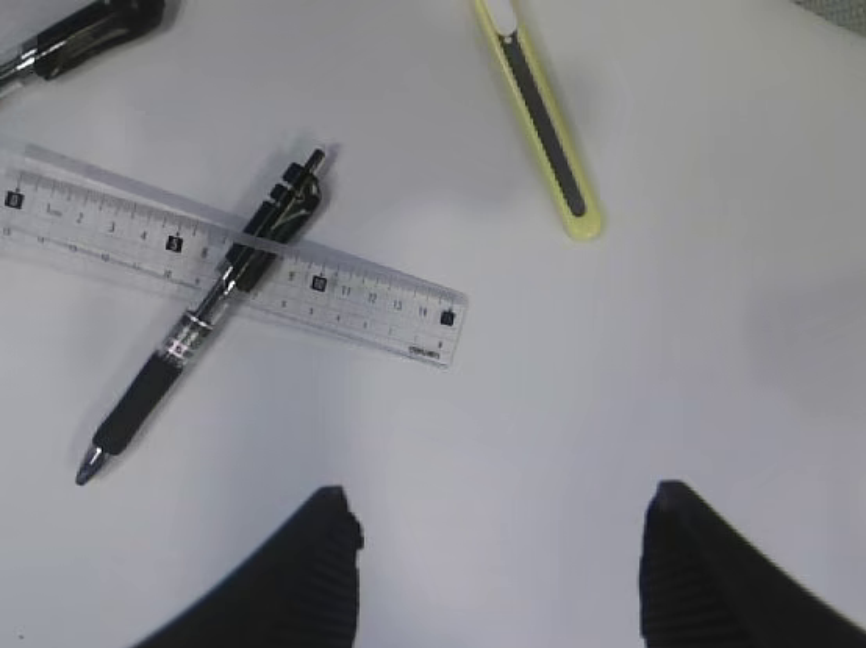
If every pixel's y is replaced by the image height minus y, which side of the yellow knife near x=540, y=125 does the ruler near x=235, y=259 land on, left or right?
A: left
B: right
A
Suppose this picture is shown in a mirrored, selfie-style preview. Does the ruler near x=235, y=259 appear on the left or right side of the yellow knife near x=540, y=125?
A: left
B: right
B
